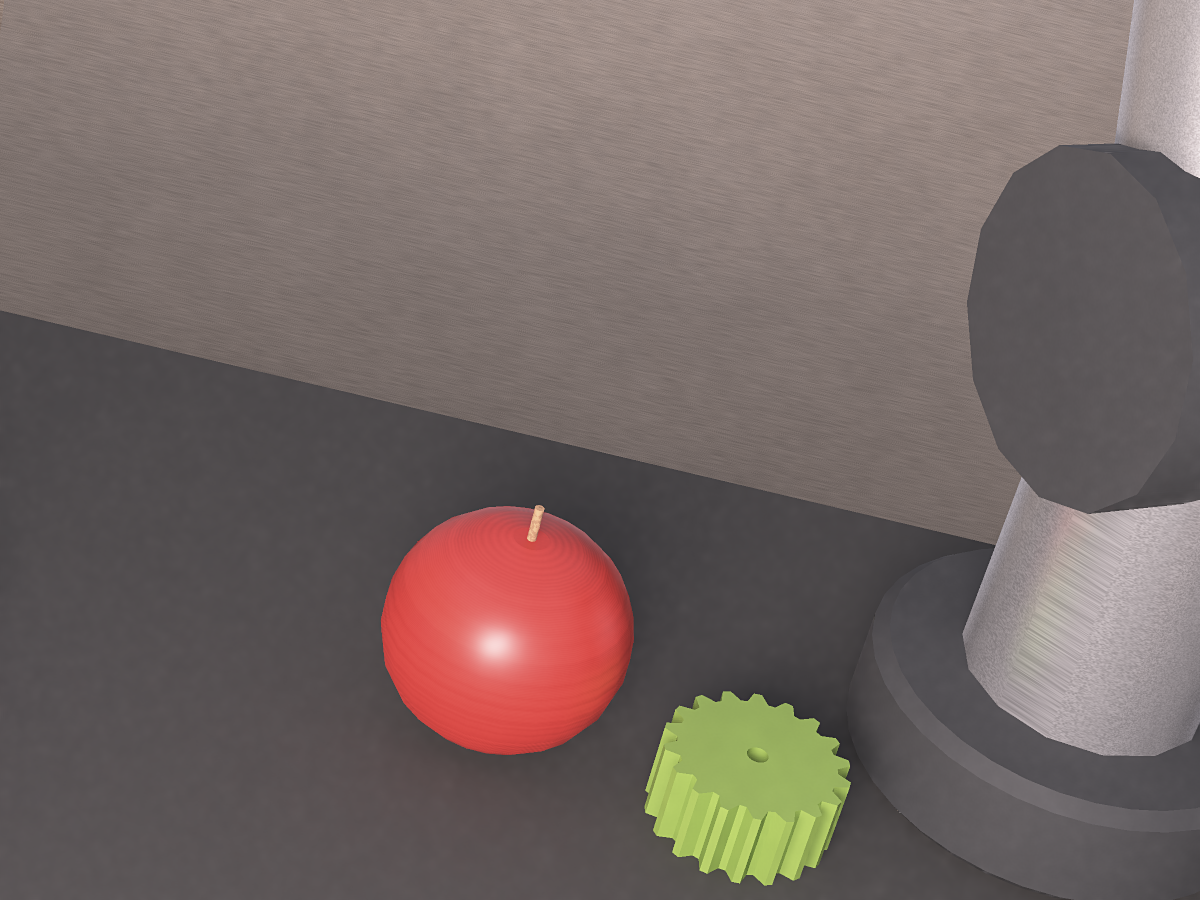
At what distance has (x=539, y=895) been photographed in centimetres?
73.3

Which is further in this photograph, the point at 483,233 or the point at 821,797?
the point at 483,233

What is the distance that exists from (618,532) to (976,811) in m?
0.158

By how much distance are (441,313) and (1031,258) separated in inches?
51.08

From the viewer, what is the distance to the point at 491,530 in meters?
0.752

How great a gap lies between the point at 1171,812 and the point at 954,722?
0.062 m

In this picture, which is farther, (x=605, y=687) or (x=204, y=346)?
(x=204, y=346)

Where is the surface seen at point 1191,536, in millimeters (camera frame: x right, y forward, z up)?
(152, 734, -22)

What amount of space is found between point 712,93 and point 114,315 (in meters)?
0.462

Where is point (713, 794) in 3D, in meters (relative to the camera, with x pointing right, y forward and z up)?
(0.030, 0.746, -0.090)

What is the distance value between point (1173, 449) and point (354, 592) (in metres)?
0.249

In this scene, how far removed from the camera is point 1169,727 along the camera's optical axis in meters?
0.776

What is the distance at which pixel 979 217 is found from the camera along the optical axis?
1929 mm

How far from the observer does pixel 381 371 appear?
2.037 m

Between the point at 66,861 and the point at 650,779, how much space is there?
16.1 cm

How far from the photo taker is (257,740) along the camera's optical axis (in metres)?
0.757

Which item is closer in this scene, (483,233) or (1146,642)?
(1146,642)

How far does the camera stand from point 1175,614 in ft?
2.458

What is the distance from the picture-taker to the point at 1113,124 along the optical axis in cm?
188.3

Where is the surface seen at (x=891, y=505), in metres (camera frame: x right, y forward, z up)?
(0.210, 2.064, -0.040)

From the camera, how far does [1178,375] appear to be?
68.1 cm
